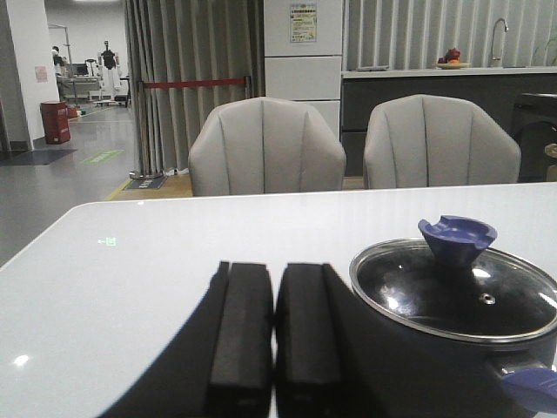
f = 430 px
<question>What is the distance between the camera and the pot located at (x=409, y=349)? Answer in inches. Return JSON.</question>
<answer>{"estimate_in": 3.1}</answer>
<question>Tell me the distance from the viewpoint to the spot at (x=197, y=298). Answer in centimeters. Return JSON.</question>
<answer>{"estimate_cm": 51.8}</answer>
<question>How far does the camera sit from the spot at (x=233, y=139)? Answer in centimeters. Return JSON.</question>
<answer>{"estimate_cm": 134.5}</answer>
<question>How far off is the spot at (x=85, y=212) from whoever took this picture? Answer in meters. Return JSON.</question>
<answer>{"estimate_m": 0.830}</answer>
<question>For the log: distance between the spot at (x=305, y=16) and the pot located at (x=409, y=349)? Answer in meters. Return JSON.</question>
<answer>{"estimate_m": 3.206}</answer>
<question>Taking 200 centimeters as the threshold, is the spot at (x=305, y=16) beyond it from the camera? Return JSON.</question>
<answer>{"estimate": true}</answer>
